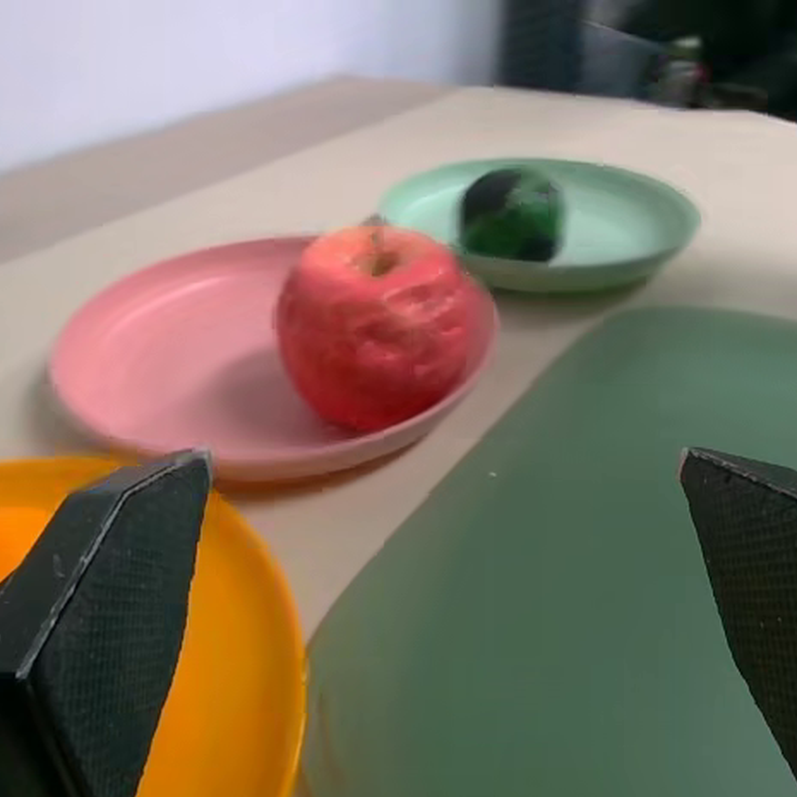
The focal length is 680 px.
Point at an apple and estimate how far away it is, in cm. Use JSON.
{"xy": [379, 326], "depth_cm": 23.6}
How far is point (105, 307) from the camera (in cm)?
32.6
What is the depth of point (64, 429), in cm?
27.7
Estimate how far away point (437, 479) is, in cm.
25.1
